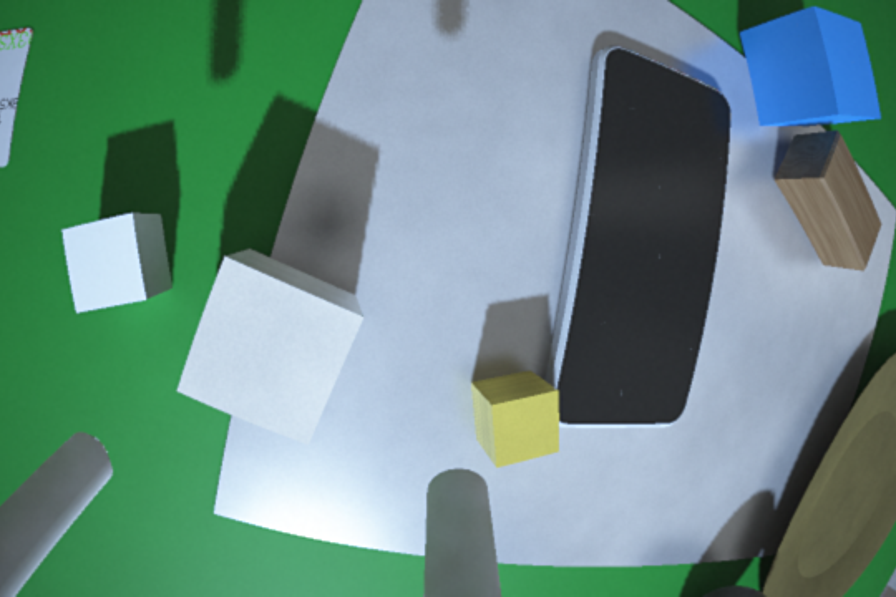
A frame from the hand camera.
Query: Which way is the phone at (641,244) from the fingertips, left or right, and how far, in inches? Answer in JSON. Use signs: + is right.
Result: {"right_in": 4.2}
Query: In this wrist-cam shot, should you move up or down to point straight at the block at (830,199)? Answer in JSON.
Result: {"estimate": "up"}
Query: For this frame, decide whether the end effector is aligned with the cube at (516,417) to within 2 inches. Answer in JSON.
Result: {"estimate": false}
